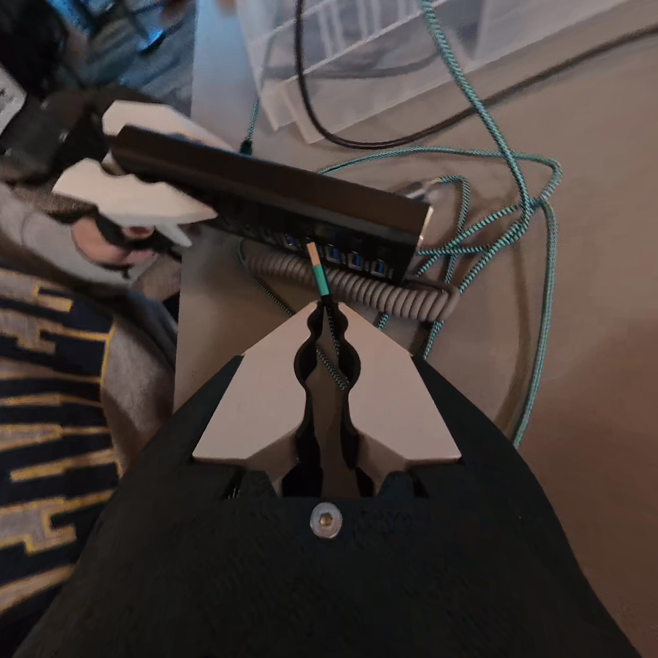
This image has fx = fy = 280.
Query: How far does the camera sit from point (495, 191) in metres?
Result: approximately 0.171 metres
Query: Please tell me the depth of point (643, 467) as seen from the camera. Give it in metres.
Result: approximately 0.114 metres
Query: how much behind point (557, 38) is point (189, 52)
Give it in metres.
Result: approximately 1.786 metres
